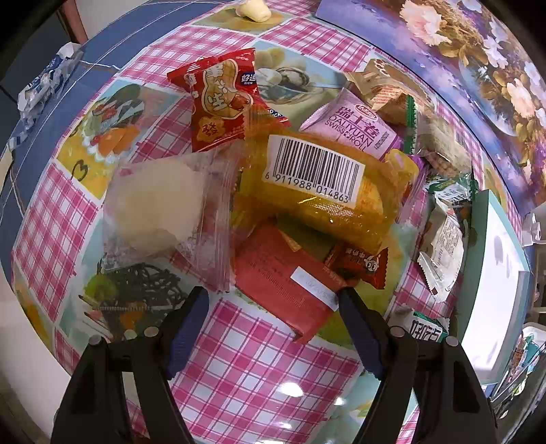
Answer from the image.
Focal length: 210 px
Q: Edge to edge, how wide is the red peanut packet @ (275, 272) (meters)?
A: 0.045 meters
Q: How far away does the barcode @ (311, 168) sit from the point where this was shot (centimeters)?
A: 9.5 centimeters
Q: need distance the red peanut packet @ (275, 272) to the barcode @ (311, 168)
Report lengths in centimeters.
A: 6.7 centimeters
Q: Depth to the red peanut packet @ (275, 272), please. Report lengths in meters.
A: 0.130 meters
